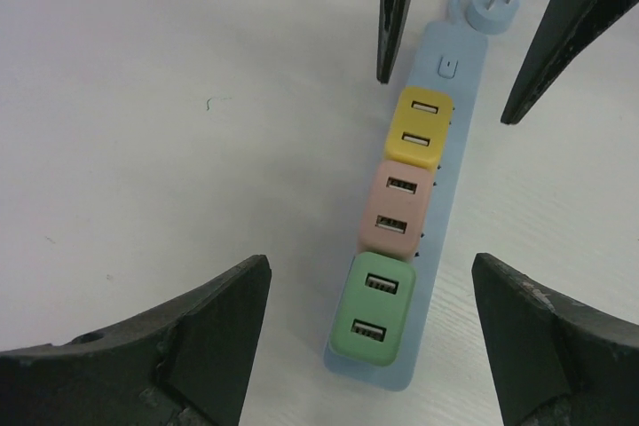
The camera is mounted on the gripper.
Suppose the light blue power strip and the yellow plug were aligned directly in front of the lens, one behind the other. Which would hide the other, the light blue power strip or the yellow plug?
The yellow plug
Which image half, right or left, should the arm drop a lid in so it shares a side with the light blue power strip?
Right
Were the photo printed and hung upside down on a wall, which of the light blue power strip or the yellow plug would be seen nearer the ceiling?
The yellow plug
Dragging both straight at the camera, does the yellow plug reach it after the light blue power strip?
No
